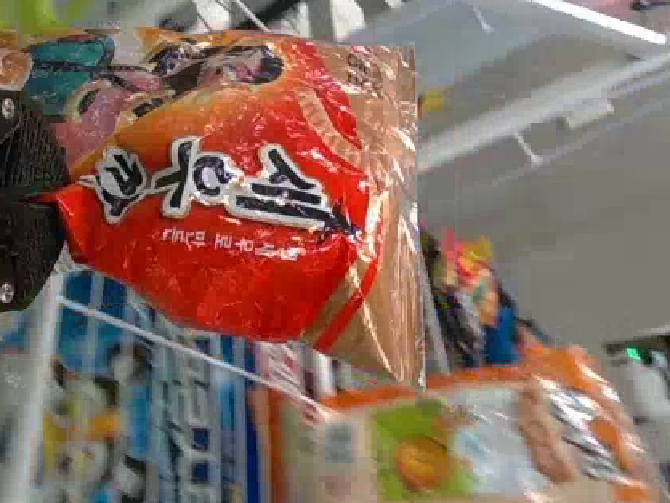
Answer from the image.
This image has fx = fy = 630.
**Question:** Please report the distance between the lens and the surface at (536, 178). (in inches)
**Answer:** 68.7 in.

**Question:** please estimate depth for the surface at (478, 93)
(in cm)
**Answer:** Its depth is about 199.4 cm.

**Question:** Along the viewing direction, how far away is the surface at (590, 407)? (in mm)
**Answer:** I'd say 378 mm.

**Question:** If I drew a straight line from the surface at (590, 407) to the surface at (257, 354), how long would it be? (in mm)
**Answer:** About 220 mm.

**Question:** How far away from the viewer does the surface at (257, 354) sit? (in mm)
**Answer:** Looks like 466 mm.

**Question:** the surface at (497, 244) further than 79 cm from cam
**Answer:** Yes.

